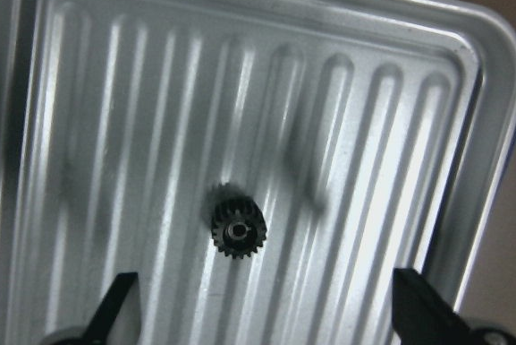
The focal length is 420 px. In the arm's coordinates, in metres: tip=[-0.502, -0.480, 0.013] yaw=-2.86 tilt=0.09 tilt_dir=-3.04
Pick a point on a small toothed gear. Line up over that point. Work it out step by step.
Small toothed gear: pixel (237, 221)
Spot straight below the gripper: (257, 261)
Error right in the picture ≈ -0.008 m
Error up in the picture ≈ 0.022 m
Picture right, in the arm's axes = (cos(yaw), sin(yaw)) = (cos(-2.86), sin(-2.86)) = (-0.961, -0.278)
Picture up, in the arm's axes = (-sin(yaw), cos(yaw)) = (0.278, -0.961)
Move = error right * picture right + error up * picture up = -0.008 * (-0.961, -0.278) + 0.022 * (0.278, -0.961) = (0.014, -0.019) m
Target = tip + move = (-0.502, -0.480) + (0.014, -0.019) = (-0.488, -0.499) m
Distance to move = sqrt(0.014^2 + (-0.019)^2) = 0.024 m
Lined up to begin with (within 0.02 m)? 0.024 >= 0.02, so no
